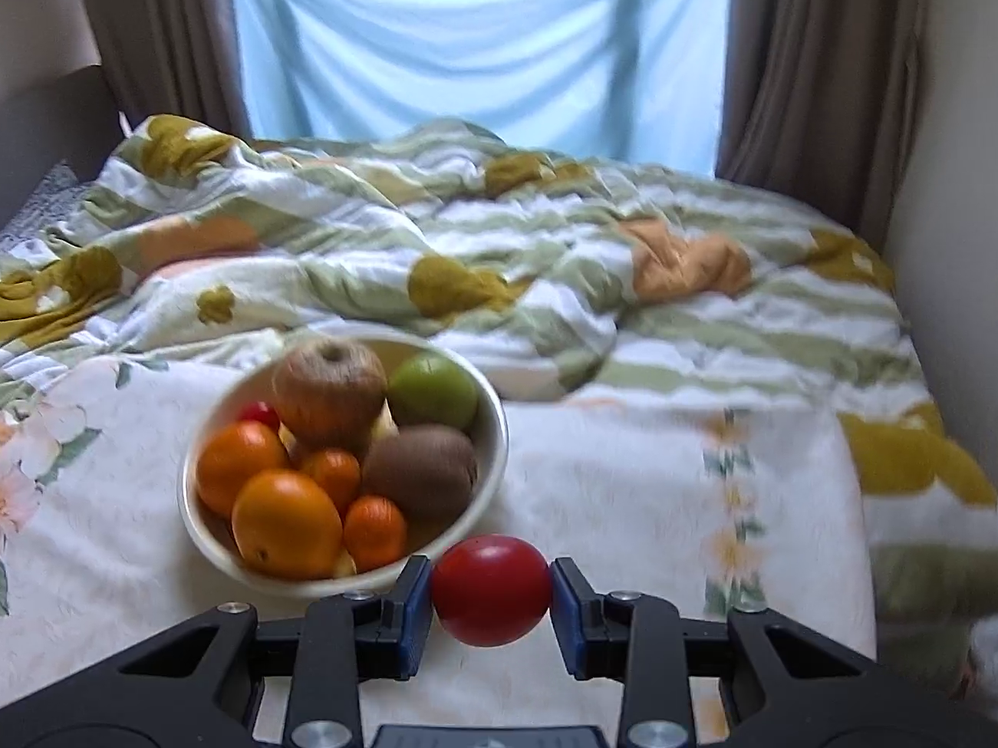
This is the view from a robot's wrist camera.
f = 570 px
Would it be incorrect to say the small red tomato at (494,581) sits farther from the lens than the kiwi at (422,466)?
Yes.
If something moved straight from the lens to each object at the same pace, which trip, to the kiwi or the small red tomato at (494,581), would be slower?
The kiwi.
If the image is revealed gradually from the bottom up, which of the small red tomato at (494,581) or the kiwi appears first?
The small red tomato.
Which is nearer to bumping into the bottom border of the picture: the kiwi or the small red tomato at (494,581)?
The small red tomato.
